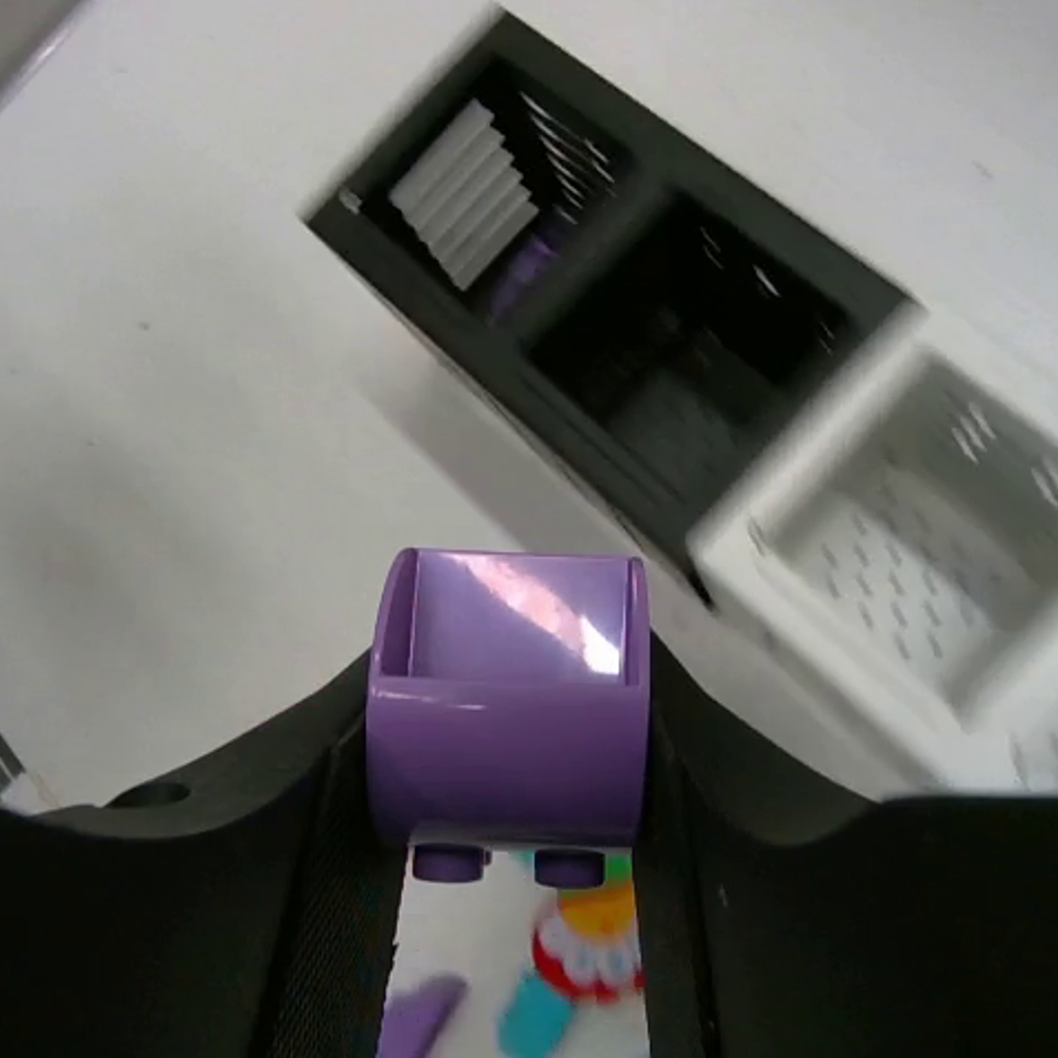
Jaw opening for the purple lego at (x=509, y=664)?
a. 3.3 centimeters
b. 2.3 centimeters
a
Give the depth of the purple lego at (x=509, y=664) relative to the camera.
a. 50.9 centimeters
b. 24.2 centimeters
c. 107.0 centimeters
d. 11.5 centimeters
d
